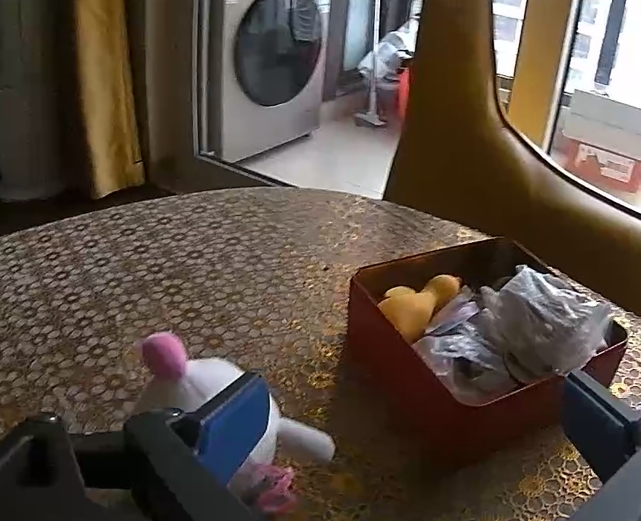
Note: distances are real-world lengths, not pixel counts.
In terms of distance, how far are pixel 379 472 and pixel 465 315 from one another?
0.479ft

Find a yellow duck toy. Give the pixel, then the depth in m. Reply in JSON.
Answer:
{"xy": [414, 307], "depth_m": 0.447}

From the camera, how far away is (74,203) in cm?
168.7

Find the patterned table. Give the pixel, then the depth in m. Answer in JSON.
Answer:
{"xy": [49, 303], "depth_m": 0.511}

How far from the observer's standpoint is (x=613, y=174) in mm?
2089

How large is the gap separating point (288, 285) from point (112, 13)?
1301mm

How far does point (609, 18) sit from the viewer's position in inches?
81.90

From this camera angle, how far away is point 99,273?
559 mm

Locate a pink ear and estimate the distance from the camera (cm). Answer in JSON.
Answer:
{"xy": [162, 355], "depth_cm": 31.5}

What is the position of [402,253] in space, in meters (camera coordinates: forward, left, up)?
(0.613, -0.091, 0.007)

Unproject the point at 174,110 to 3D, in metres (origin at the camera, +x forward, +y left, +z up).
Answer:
(1.689, 0.474, 0.467)

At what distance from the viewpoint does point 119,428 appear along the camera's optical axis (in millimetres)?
390

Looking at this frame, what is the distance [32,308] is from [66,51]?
4.159 ft

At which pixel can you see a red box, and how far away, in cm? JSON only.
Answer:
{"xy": [422, 393], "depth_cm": 38.5}

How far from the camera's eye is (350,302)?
0.471 metres

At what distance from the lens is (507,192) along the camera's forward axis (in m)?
0.867

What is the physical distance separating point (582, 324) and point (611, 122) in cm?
200.5

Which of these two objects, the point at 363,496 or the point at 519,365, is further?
the point at 519,365

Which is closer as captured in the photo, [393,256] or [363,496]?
[363,496]

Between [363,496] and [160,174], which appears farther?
[160,174]

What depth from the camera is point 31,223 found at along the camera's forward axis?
1.582 meters
